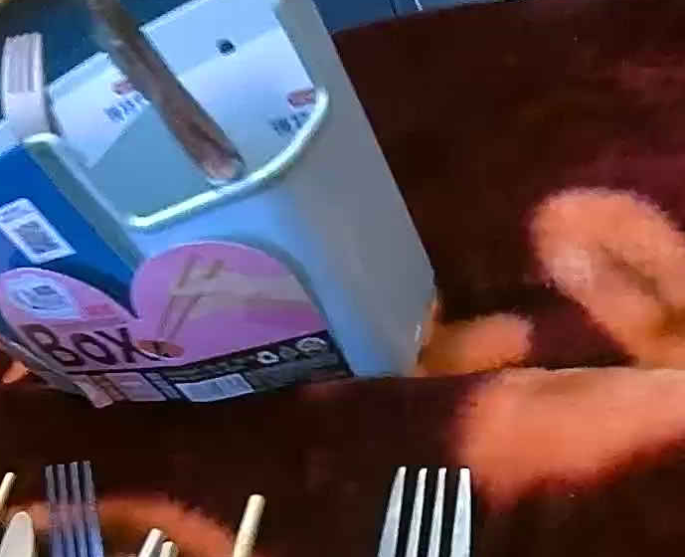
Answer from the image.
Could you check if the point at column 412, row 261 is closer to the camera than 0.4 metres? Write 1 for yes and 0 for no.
1
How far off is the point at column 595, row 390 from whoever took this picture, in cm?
14.3 centimetres.
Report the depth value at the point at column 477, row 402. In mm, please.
155 millimetres.
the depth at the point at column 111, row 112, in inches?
8.2 inches.
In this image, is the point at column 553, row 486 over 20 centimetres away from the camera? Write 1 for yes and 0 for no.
0
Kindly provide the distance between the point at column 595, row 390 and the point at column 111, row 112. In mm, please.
185 millimetres.
